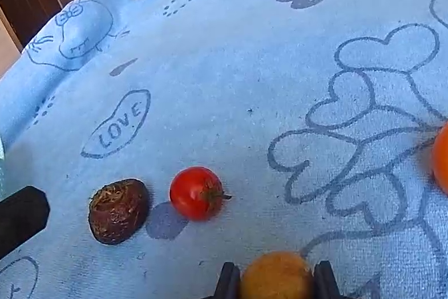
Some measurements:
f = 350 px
Would lifting the dark brown wrinkled fruit near x=118, y=210 straight up in the picture leave it on the right side of the image?
1) no 2) yes
1
If a cloth were dragged sideways across the view toward the right, which would be the final one it met, the dark brown wrinkled fruit near x=118, y=210 or the cherry tomato near x=196, y=193?
1) the cherry tomato 2) the dark brown wrinkled fruit
1
Would turning the camera right reduce the error in centring the blue towel near x=394, y=6?
1) yes 2) no
1
If the camera were centred on the small yellow-brown fruit near x=275, y=295 and should pan to centre the cherry tomato near x=196, y=193, which pan direction would be an error, right or left?
1) right 2) left
1
With +z pointing forward from the camera, does the small yellow-brown fruit near x=275, y=295 have the greater z coordinate compared with the cherry tomato near x=196, y=193?
1) yes 2) no
2
If one sentence says the blue towel near x=394, y=6 is not left of centre and another says the blue towel near x=394, y=6 is not right of centre, which sentence is correct, the second or the first?
1) the first 2) the second
1
